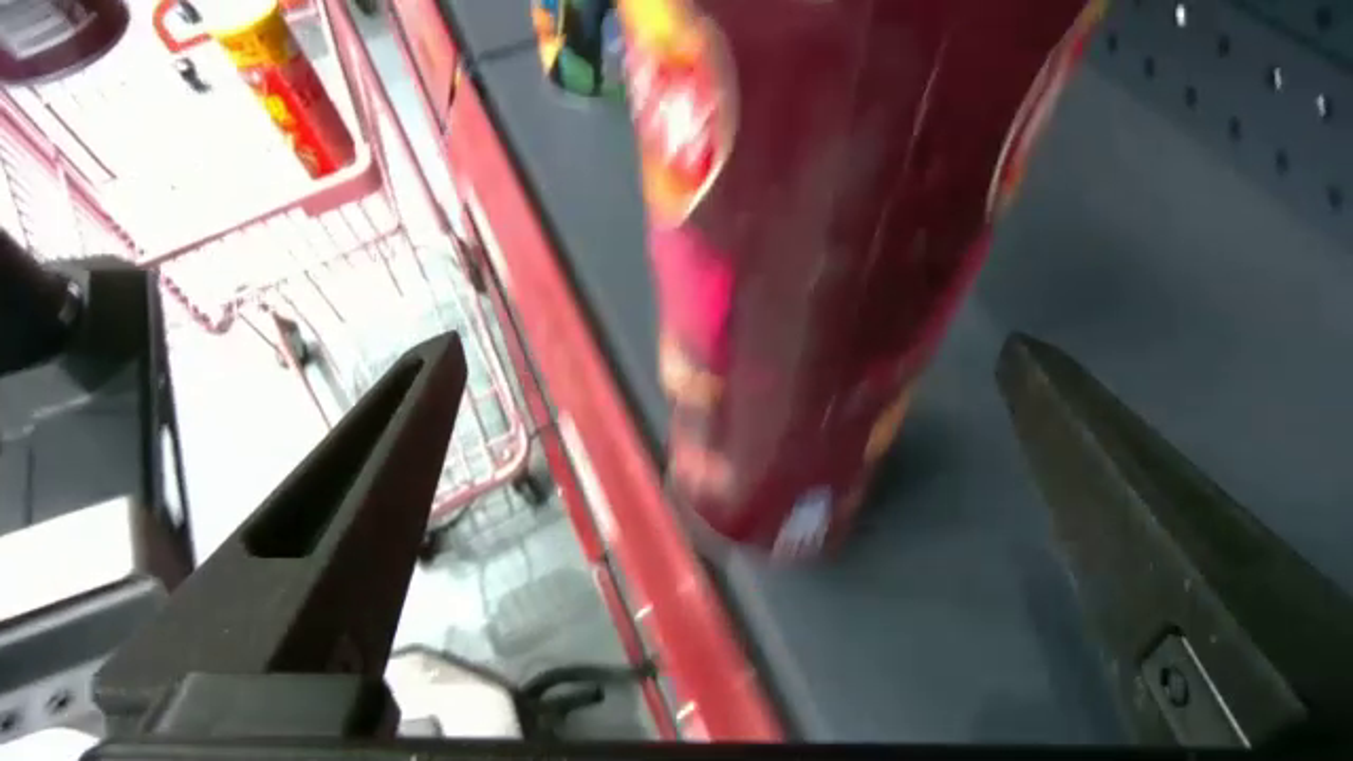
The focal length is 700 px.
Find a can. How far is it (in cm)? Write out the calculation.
Location: (250, 30)
Endpoints: (258, 99), (313, 69)
Size in the image = sqrt((313 - 258)^2 + (99 - 69)^2) = 63 px
Actual size ≈ 6.3 cm
Depth = focal length * actual size / size in the image = 700 * 6.3 / 63 = 70.0 cm
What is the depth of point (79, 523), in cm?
40.7
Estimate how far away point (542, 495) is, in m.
1.251
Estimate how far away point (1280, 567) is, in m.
0.076
